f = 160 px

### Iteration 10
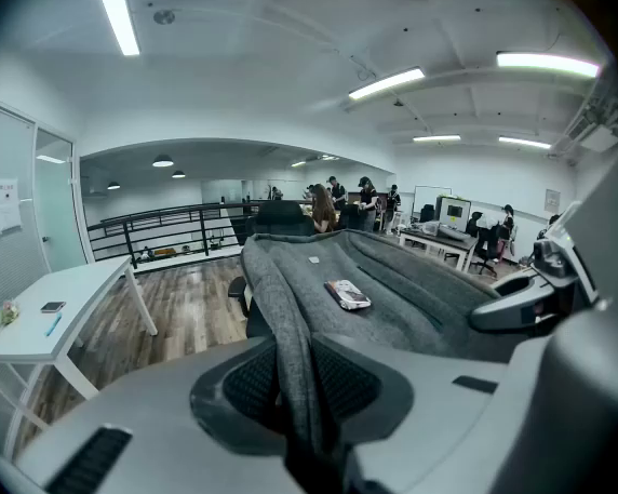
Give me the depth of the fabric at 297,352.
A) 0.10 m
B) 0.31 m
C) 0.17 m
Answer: A)
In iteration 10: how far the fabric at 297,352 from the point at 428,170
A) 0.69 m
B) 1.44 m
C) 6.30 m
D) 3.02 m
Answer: C)

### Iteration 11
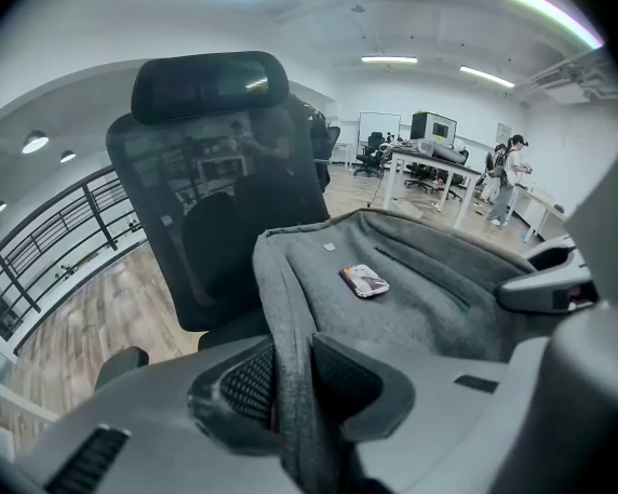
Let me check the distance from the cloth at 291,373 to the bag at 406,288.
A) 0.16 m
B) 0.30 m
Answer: A)
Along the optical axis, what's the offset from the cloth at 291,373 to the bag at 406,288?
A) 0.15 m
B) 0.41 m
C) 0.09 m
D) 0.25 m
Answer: C)
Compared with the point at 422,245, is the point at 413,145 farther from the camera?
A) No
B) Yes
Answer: B)
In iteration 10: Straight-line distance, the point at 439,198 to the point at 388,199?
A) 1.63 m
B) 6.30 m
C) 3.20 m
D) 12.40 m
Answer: C)
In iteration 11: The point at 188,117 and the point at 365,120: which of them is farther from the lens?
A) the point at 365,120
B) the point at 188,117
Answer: A)
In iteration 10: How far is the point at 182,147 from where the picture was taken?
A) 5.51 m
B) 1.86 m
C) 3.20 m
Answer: C)
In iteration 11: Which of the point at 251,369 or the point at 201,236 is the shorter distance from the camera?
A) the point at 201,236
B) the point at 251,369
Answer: B)
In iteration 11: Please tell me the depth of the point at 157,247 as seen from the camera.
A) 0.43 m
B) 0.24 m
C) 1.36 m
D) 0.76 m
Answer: B)
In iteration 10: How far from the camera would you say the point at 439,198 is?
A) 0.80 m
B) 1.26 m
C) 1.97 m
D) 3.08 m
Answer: C)
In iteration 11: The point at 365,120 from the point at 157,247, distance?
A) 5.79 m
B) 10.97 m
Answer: A)
